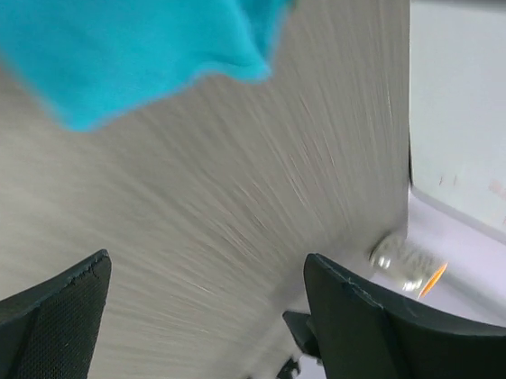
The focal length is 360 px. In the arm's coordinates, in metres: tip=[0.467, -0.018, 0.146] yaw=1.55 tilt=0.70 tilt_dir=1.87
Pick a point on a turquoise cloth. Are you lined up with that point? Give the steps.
Turquoise cloth: pixel (100, 56)
Going straight down, the gripper lands at: (87, 144)
Gap right in the image ≈ 0.012 m
Gap up in the image ≈ 0.055 m
Image right, in the arm's axes = (cos(yaw), sin(yaw)) = (cos(1.55), sin(1.55)) = (0.021, 1.000)
Image up, in the arm's axes = (-sin(yaw), cos(yaw)) = (-1.000, 0.021)
Move = gap right × image right + gap up × image up = 0.012 × (0.021, 1.000) + 0.055 × (-1.000, 0.021) = (-0.055, 0.013) m
New position = tip + move = (0.467, -0.018) + (-0.055, 0.013) = (0.412, -0.005) m
Length of the move = √((-0.055)² + 0.013²) = 0.057 m
Lined up (within 0.02 m)? 0.057 ≥ 0.02, so no
